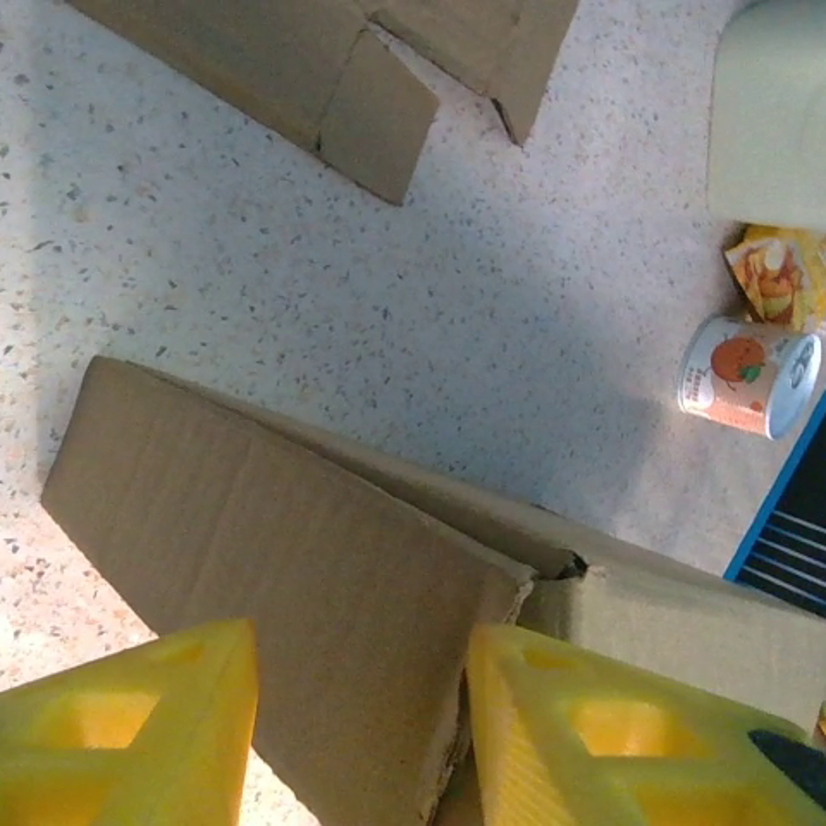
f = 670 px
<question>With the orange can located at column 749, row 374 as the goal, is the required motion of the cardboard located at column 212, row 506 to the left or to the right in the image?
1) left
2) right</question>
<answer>2</answer>
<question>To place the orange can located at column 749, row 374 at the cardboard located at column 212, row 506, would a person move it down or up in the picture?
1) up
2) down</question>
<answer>2</answer>
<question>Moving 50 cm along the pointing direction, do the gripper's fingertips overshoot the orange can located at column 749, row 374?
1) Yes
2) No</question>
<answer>1</answer>
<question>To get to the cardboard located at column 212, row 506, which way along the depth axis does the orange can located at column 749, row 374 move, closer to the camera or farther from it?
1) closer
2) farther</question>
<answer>1</answer>
